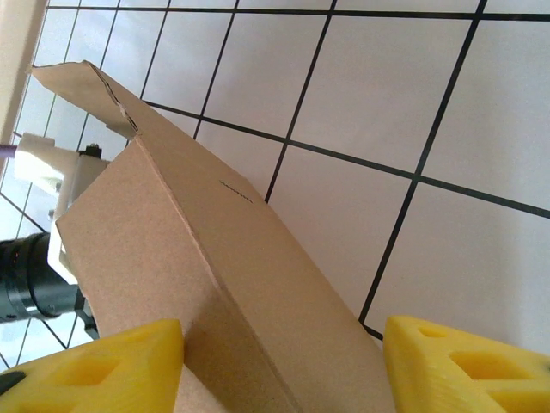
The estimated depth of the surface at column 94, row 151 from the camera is 19.2 centimetres.
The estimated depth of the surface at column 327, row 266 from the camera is 23.4 centimetres.
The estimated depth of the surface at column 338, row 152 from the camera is 23.8 centimetres.
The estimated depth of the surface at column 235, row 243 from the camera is 12.8 centimetres.
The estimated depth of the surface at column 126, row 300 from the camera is 10.4 centimetres.
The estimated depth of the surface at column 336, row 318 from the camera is 17.4 centimetres.
